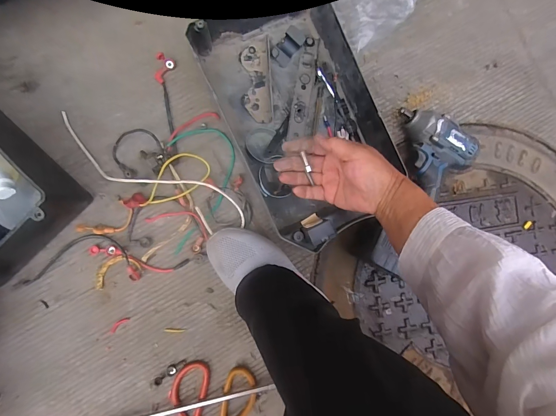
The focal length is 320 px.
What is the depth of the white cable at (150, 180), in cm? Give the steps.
Opposite edges: (69, 132), (245, 224)
Physical size ~ 32.0 cm
Apparent size = sqrt((245 - 69)**2 + (224 - 132)**2) = 199 px
Distance from the camera = focal length * physical size / apparent size = 320 * 32.0 / 199 = 51.5 cm
